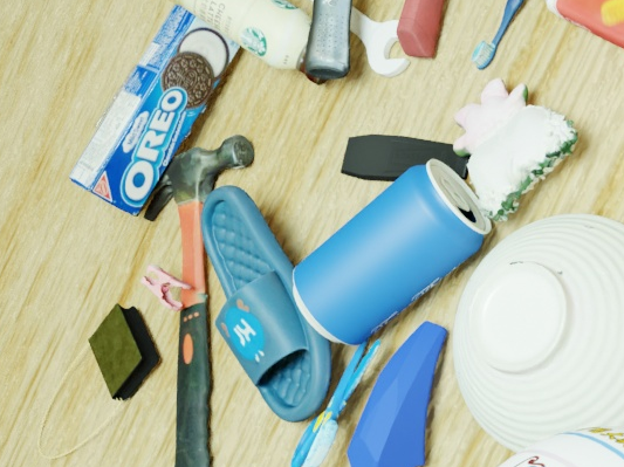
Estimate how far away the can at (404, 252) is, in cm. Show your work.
Endpoints: (309, 324), (470, 187)
Physical span ≈ 15.9 cm
Span in pixels = sqrt((470 - 309)^2 + (324 - 187)^2) = 211 px
Focal length ≈ 1070 px
Depth = focal length * physical span / span in pixels = 1070 * 15.9 / 211 = 80.6 cm
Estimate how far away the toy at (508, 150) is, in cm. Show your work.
Endpoints: (571, 122), (485, 212)
Physical span ≈ 9.3 cm
Span in pixels = sqrt((571 - 485)^2 + (212 - 122)^2) = 124 px
Depth = focal length * physical span / span in pixels = 1070 * 9.3 / 124 = 80.2 cm
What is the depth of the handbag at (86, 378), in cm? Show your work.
Endpoints: (144, 320), (42, 457)
Physical span ≈ 16.3 cm
Span in pixels = sqrt((144 - 42)^2 + (457 - 320)^2) = 171 px
Depth = focal length * physical span / span in pixels = 1070 * 16.3 / 171 = 102.0 cm
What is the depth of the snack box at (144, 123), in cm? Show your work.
Endpoints: (208, 25), (100, 199)
Physical span ≈ 19.1 cm
Span in pixels = sqrt((208 - 100)^2 + (199 - 25)^2) = 205 px
Depth = focal length * physical span / span in pixels = 1070 * 19.1 / 205 = 99.7 cm
